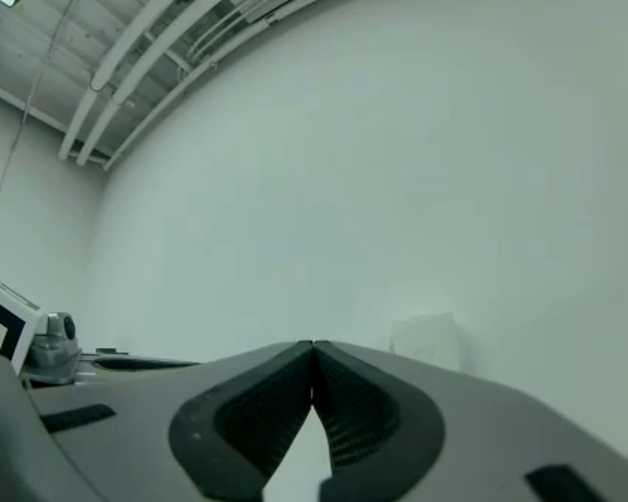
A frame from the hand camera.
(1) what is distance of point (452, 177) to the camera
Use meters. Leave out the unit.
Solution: 0.375
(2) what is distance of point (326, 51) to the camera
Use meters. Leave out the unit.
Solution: 0.624
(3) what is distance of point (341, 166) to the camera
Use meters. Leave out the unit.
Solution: 0.491
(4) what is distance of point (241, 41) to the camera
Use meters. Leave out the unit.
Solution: 0.851
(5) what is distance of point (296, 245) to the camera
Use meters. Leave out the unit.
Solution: 0.500
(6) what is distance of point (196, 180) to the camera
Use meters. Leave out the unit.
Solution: 0.776
